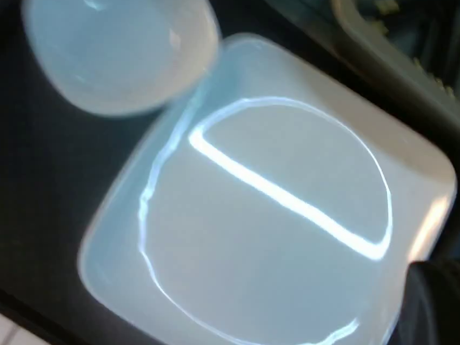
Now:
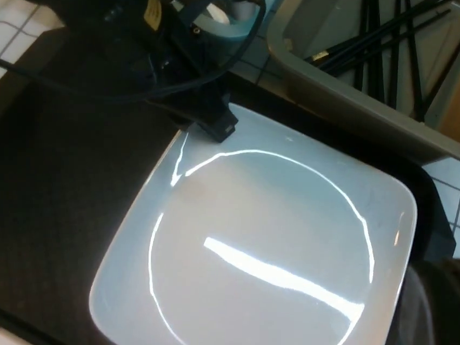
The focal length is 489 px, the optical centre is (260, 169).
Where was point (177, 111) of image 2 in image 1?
moved
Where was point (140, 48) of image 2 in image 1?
moved
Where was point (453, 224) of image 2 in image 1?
out of view
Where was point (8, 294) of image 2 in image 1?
out of view
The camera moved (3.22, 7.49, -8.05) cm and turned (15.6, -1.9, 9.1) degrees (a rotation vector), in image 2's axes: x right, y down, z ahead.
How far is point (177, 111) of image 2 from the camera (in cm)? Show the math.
Match in image 1: it moved, so can't triangulate
Depth by eye: about 39.8 cm
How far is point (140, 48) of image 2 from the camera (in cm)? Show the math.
Match in image 1: it moved, so can't triangulate
Depth by eye: about 33.8 cm
